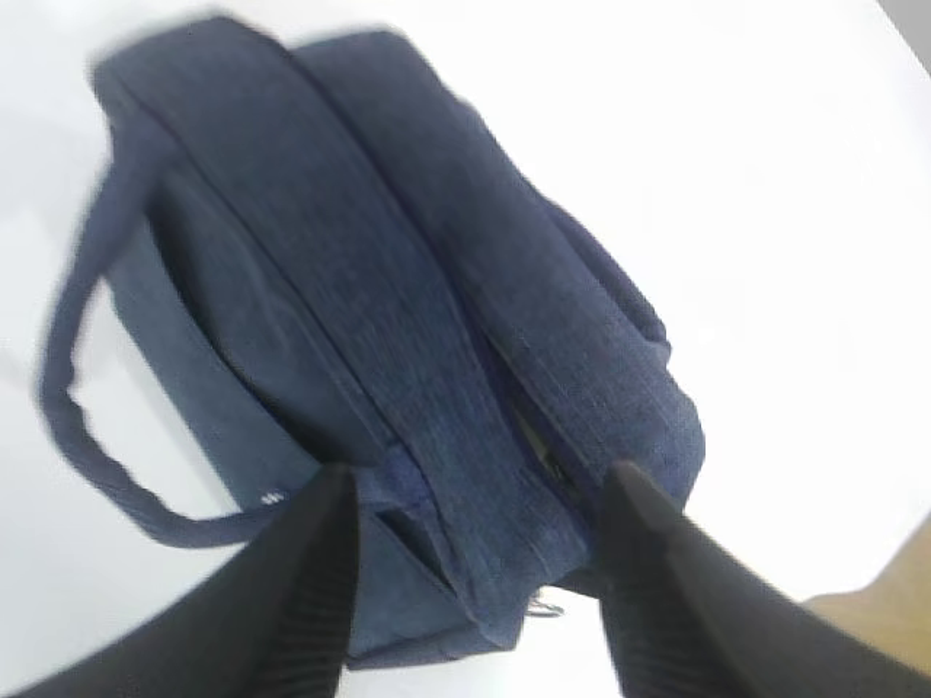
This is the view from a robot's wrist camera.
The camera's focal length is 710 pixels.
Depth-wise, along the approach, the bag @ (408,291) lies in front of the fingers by 9.9cm.
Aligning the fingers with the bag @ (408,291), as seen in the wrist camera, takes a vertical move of 0.7cm up.
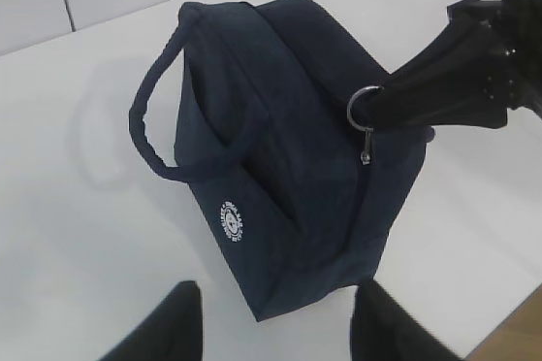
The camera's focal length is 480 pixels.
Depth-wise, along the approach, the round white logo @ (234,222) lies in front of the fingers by 25.0cm.
